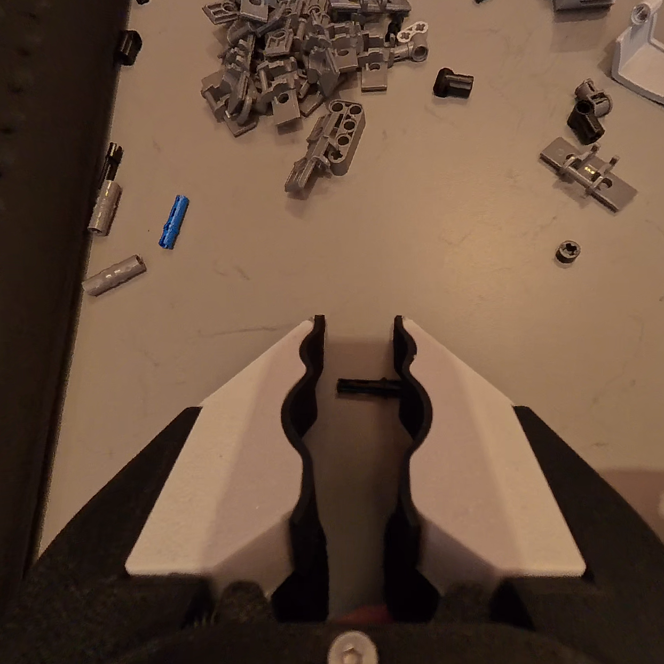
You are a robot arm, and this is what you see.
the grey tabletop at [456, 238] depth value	6.7in.
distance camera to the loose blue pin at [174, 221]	7.5in.
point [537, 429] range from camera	3.3in.
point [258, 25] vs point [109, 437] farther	Point [258, 25].
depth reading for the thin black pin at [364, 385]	6.0in.
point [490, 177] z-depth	7.0in.
